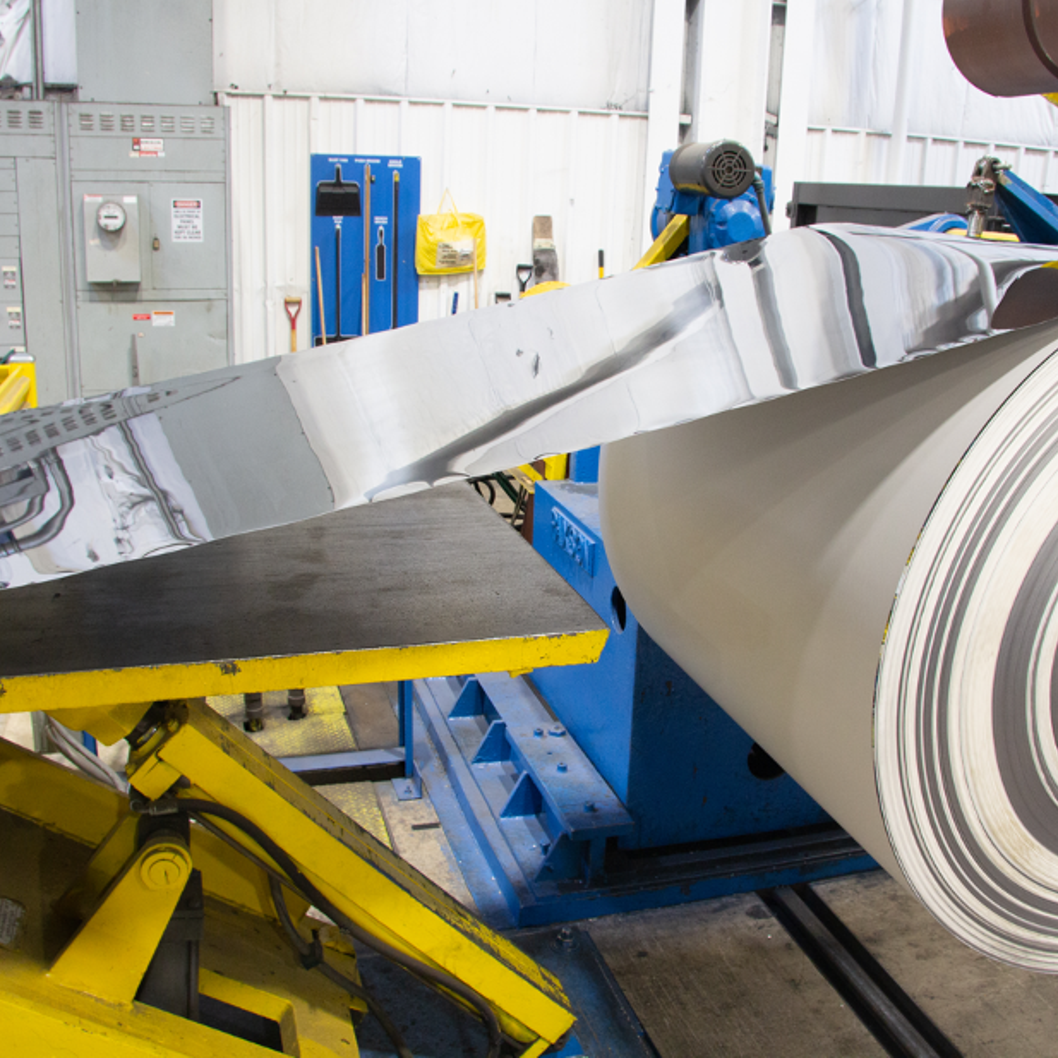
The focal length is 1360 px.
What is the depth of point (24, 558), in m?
1.954
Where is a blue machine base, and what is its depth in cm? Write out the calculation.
Pixel: (553, 830)
Edge pixels: (415, 765), (871, 868)
Size in the image = sqrt((871 - 415)^2 + (868 - 765)^2) = 467 px
True size: about 132.5 cm
Distance from the camera = focal length * true size / size in the image = 1360 * 132.5 / 467 = 385.9 cm
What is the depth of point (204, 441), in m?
1.966
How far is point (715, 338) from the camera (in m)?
2.078
